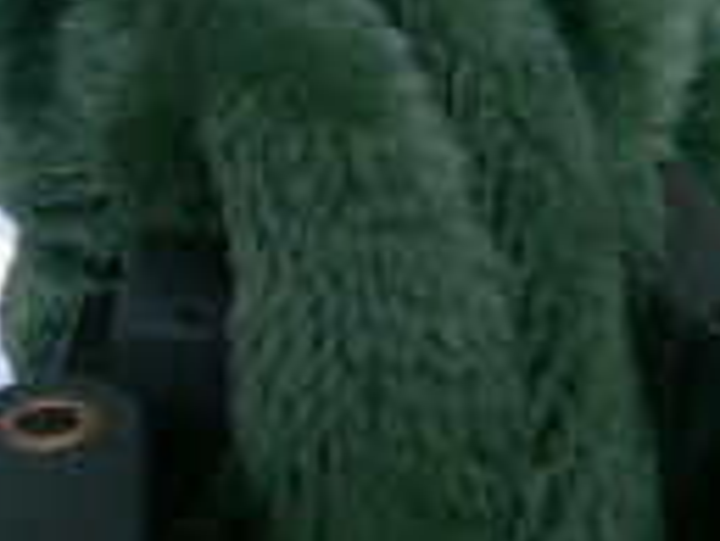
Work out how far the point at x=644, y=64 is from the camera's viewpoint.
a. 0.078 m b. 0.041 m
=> a. 0.078 m
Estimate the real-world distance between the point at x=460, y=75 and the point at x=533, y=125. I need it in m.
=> 0.005 m
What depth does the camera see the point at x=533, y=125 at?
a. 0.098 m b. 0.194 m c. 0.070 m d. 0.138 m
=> c. 0.070 m
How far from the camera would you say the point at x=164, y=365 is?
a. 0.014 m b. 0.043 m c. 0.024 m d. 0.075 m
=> d. 0.075 m
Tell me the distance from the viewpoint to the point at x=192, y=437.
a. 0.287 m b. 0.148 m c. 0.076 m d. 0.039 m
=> c. 0.076 m
